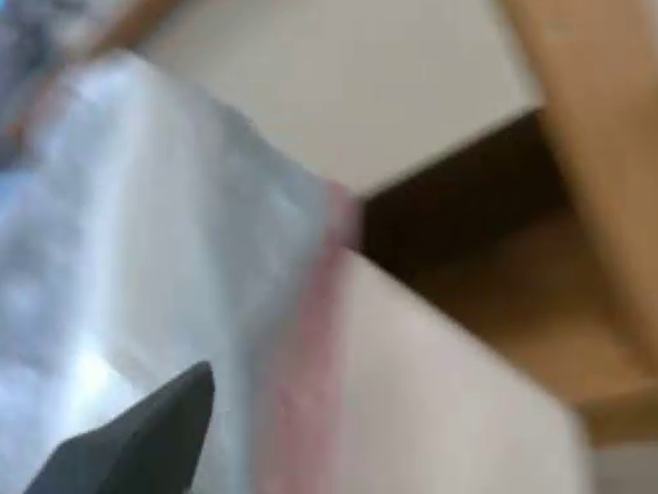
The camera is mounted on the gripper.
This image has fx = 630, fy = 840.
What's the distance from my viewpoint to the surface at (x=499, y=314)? The surface at (x=499, y=314) sits about 625 millimeters away.
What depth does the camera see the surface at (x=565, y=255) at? Depth: 608 millimeters.
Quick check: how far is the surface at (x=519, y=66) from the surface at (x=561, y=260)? Close to 272 millimeters.
